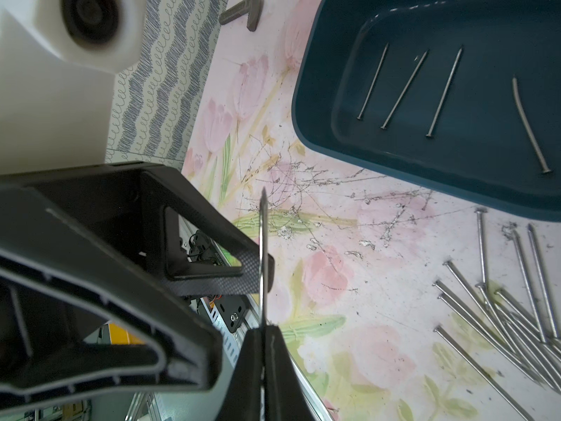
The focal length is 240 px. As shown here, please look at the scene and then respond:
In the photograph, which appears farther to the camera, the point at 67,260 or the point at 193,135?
the point at 193,135

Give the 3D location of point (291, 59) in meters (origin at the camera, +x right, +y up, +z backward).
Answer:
(0.015, 0.204, -0.341)

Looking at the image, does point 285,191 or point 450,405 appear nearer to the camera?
point 450,405

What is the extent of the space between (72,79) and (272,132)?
0.298 m

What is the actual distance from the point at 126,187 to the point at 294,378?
10.3cm

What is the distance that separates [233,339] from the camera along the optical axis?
0.420m

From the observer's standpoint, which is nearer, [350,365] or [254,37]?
[350,365]

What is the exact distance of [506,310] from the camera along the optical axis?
0.660ft

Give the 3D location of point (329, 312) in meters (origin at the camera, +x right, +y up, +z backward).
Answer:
(0.059, -0.116, -0.300)

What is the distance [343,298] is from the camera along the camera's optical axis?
28.8 centimetres

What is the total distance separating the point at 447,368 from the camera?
22.5cm

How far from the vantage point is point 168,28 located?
44.4 centimetres

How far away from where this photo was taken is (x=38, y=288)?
0.056 metres

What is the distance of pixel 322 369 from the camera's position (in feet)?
1.006

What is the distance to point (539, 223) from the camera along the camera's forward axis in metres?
0.189

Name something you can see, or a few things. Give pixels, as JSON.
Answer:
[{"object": "single nail", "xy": [263, 247]}]

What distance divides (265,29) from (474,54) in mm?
294
